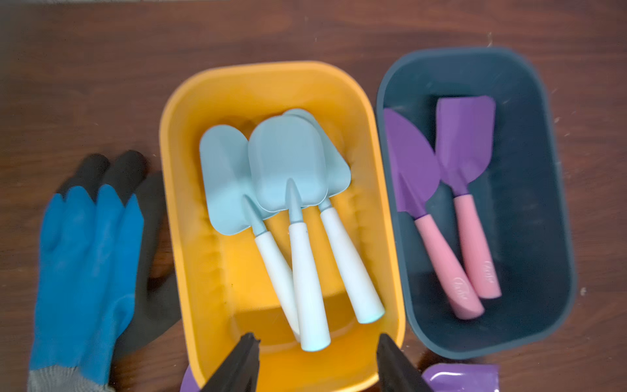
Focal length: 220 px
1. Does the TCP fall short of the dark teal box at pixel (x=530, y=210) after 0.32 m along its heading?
no
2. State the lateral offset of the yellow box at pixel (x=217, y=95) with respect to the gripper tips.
About 0.079 m left.
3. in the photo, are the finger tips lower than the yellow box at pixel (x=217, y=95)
Yes.
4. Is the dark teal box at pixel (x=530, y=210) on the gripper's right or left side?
Right, judging by the image.
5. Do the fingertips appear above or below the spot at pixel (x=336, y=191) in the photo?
The fingertips appear below the spot at pixel (x=336, y=191) in the photo.
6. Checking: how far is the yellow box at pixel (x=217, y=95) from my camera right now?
The depth is 0.180 m.
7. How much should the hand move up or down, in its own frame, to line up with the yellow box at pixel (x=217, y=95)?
Approximately 0.085 m up.
